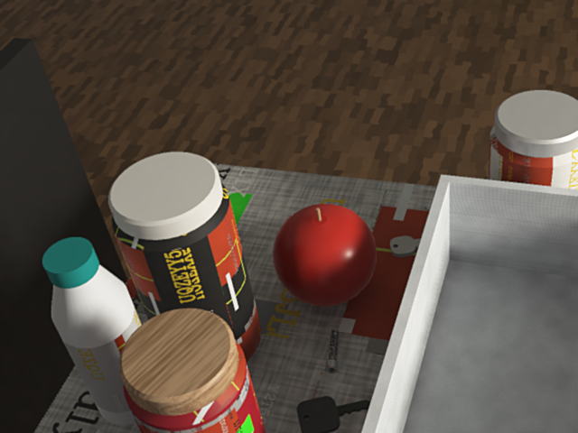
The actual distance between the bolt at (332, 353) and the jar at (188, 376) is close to 174 mm.
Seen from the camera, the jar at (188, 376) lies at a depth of 403 mm.
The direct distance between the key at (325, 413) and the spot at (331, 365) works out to 35 mm.
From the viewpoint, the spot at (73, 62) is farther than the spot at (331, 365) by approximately 2123 mm.
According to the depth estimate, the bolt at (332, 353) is 556 mm from the camera.
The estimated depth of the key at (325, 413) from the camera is 525 mm.
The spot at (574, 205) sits 538 mm from the camera.
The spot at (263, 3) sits 2799 mm from the camera.
